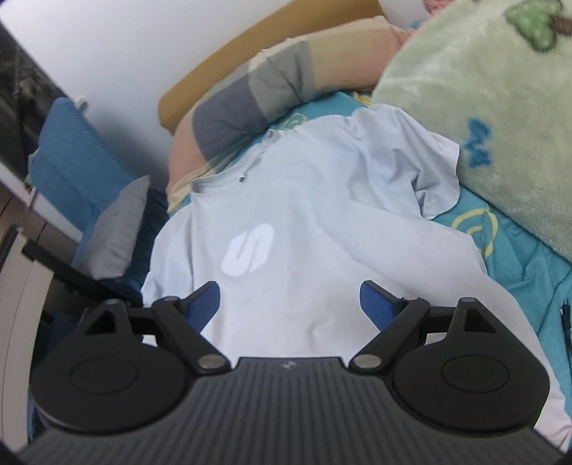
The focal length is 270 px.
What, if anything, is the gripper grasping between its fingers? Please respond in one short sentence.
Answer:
The gripper is not grasping anything between its fingers.
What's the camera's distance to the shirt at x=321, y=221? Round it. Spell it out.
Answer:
Thirty-one centimetres.
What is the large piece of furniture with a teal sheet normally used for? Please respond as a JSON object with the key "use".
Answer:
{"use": "sleeping"}
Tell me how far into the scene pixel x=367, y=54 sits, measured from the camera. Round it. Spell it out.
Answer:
Forty-three centimetres.
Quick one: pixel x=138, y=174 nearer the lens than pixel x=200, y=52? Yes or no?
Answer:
No.
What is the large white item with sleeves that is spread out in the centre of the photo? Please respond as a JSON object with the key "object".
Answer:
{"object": "shirt"}
